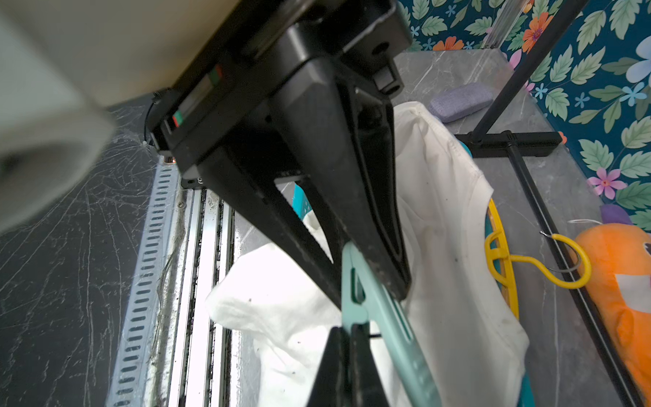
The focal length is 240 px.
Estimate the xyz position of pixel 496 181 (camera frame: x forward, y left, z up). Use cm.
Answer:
(47.5, -34.8, 4.1)

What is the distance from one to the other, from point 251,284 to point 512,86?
456 mm

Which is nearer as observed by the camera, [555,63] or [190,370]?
[190,370]

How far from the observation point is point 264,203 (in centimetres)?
9.0

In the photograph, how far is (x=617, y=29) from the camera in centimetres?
42.7

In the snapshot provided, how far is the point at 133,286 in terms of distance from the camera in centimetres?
38.5

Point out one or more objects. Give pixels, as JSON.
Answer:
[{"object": "yellow hanger", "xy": [539, 267]}]

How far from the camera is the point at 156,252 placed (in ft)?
1.339

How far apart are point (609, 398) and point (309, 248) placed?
0.519 m

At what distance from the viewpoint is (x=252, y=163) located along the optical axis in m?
0.092

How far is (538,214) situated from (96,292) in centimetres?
74.1

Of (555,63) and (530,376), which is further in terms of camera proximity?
(555,63)

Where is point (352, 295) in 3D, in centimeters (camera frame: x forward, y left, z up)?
(9.4, -1.1, -3.3)

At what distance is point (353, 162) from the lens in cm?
7.3

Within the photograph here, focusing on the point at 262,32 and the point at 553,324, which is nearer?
the point at 262,32

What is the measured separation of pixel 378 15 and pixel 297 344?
220 millimetres

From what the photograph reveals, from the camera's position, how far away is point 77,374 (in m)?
0.335

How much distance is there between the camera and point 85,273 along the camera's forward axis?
1.282 feet
